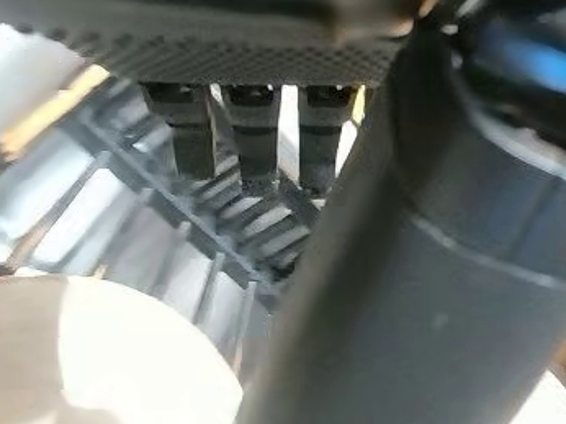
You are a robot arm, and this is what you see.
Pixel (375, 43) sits 2.6 in from the camera.
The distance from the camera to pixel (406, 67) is 2.2 in.
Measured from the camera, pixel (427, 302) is 2.1 in away.
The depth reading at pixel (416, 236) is 2.1 in.
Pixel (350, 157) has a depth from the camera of 2.5 in.
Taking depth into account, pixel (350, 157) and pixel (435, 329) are 0.9 in apart.
